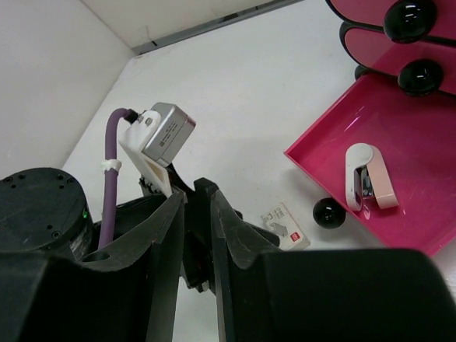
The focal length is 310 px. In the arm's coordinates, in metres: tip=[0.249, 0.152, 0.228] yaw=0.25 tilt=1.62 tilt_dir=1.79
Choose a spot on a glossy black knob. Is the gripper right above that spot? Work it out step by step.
Glossy black knob: at (328, 214)
Going straight down, the gripper lands at: (332, 305)
Gap right in the picture ≈ 0.026 m
Gap up in the picture ≈ 0.069 m
Picture right, in the arm's axes = (cos(yaw), sin(yaw)) = (cos(0.25), sin(0.25)) = (0.969, 0.247)
Picture up, in the arm's axes = (-sin(yaw), cos(yaw)) = (-0.247, 0.969)
Move = gap right × picture right + gap up × picture up = 0.026 × (0.969, 0.247) + 0.069 × (-0.247, 0.969) = (0.008, 0.073) m
Goal = tip + move = (0.249, 0.152) + (0.008, 0.073) = (0.257, 0.225) m
Length of the move = √(0.008² + 0.073²) = 0.073 m
Lined up (within 0.02 m)? 0.073 ≥ 0.02, so no
